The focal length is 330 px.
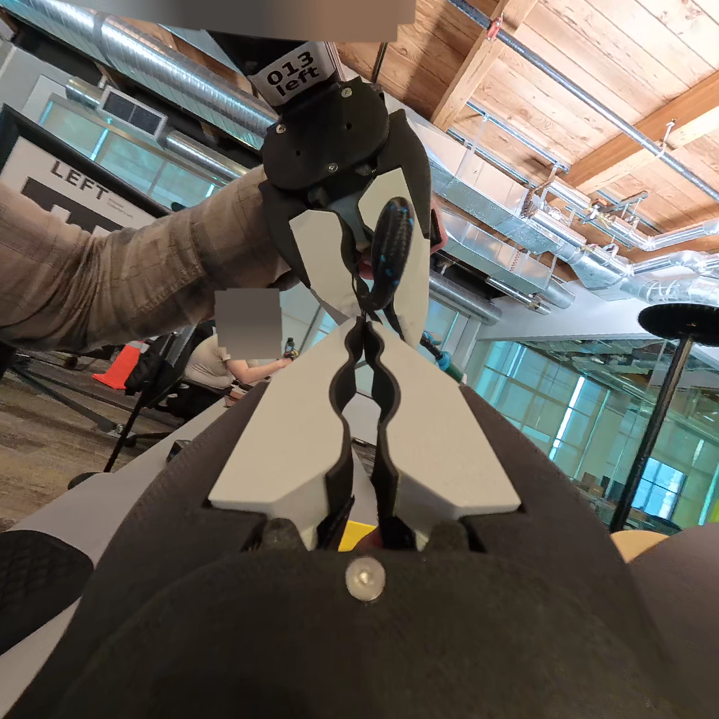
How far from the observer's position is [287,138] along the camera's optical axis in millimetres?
178

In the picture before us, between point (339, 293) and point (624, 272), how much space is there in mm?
3593

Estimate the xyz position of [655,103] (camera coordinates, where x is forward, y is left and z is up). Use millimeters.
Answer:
(2070, -1932, 1679)

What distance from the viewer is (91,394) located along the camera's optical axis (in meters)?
2.789

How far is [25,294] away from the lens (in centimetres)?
27.1

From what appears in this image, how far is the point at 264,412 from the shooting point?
0.085 meters

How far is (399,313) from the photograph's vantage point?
154mm

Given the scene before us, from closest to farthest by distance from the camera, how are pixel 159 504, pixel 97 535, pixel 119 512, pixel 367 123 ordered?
pixel 159 504 → pixel 367 123 → pixel 97 535 → pixel 119 512

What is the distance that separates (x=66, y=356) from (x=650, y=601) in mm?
4441

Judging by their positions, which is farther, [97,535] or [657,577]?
[97,535]

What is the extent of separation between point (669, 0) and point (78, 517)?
3.091 meters

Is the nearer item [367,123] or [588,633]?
[588,633]

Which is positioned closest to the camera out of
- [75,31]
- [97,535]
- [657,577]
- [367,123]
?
[367,123]

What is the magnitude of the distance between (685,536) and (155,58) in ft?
13.982

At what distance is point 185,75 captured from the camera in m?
2.827

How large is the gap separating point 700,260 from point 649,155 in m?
0.904

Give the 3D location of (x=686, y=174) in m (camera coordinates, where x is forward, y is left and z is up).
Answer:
(1.952, -2.005, 1.145)

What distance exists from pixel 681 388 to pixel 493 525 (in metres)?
4.909

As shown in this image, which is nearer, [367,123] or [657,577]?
[367,123]

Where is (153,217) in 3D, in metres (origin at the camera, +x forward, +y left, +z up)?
(0.615, 0.390, 0.271)

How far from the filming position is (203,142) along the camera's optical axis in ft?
13.726

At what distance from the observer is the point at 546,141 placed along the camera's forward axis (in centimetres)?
266.0

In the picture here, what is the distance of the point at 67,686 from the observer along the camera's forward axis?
4.4 centimetres
